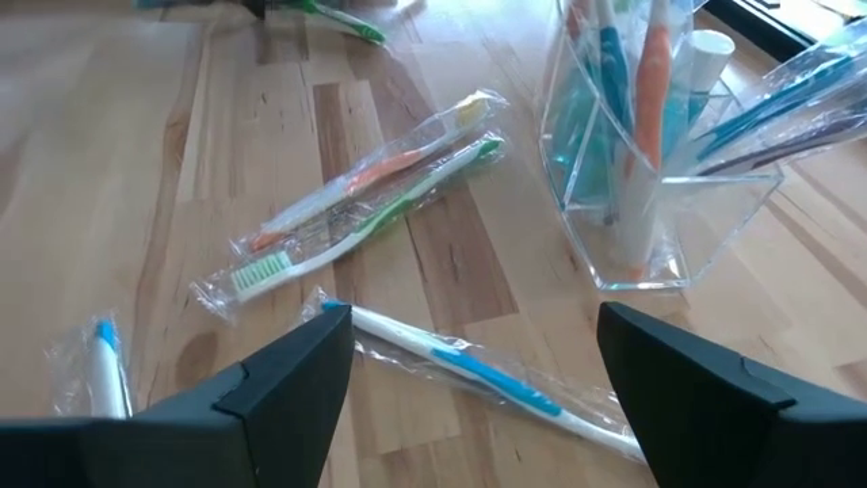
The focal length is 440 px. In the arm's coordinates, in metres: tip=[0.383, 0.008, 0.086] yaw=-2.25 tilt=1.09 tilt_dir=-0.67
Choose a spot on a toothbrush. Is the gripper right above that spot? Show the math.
Toothbrush: at (393, 331)
Where the gripper would land: (470, 445)
Gap right in the picture ~ -0.035 m
Gap up in the picture ~ 0.048 m
Picture right, in the arm's axes = (cos(yaw), sin(yaw)) = (cos(-2.25), sin(-2.25)) = (-0.628, -0.778)
Picture up, in the arm's axes = (-sin(yaw), cos(yaw)) = (0.778, -0.628)
Move = gap right * picture right + gap up * picture up = -0.035 * (-0.628, -0.778) + 0.048 * (0.778, -0.628) = (0.059, -0.003) m
Goal = tip + move = (0.383, 0.008) + (0.059, -0.003) = (0.442, 0.005) m
Length of the move = sqrt(0.059**2 + (-0.003)**2) = 0.059 m
Lined up (within 0.02 m)? 0.059 >= 0.02, so no
